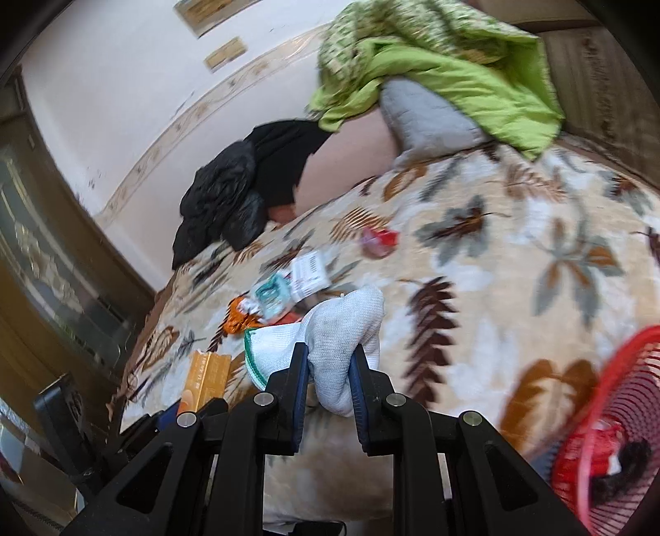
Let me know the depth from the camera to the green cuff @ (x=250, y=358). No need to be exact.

15 cm.

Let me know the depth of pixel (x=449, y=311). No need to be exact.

25 cm.

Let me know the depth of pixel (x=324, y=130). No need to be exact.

68 cm.

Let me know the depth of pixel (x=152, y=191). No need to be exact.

94 cm.

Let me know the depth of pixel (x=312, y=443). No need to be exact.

22 cm.

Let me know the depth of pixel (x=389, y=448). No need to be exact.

6 cm.

